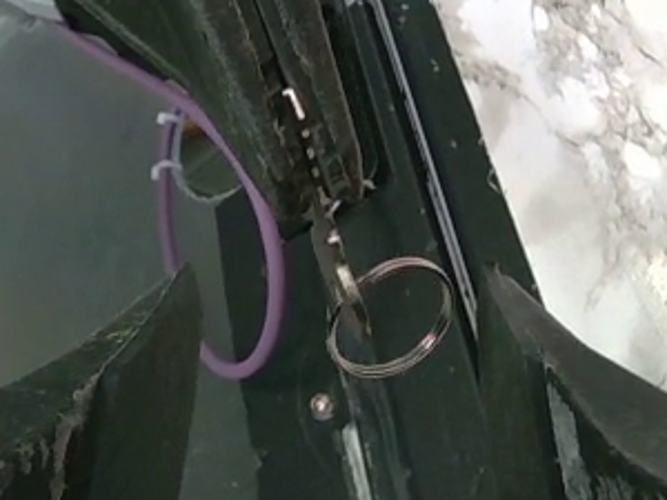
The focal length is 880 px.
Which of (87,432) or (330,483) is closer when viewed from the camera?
(87,432)

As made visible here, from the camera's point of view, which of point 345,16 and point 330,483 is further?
point 345,16

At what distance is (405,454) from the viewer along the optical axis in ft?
1.169

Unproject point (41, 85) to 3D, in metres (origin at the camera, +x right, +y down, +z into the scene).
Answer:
(-0.226, -0.128, 0.676)

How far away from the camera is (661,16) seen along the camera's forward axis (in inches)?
12.79

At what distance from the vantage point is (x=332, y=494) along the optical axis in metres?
0.375

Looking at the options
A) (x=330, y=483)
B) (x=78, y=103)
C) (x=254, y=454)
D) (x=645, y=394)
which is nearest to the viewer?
(x=645, y=394)

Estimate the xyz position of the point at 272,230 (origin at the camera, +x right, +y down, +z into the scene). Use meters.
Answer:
(-0.029, -0.010, 0.421)

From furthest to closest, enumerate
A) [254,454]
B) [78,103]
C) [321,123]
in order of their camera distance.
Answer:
[78,103]
[254,454]
[321,123]

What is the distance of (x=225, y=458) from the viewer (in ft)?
1.394

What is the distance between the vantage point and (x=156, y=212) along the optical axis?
20.51 inches

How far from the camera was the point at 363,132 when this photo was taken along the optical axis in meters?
0.413

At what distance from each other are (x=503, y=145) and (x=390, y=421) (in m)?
0.123

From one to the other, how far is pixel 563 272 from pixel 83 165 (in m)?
0.376

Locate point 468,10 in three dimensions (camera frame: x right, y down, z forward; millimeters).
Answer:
(62, -111, 395)

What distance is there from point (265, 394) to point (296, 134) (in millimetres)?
316

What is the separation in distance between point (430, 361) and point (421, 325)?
1.6 centimetres

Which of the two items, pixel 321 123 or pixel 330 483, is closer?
pixel 321 123

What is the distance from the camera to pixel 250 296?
1.449ft

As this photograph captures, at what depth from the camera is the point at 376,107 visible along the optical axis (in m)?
0.420

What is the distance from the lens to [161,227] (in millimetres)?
501

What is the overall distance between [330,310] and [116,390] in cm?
29.9

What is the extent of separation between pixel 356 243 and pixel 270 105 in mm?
297
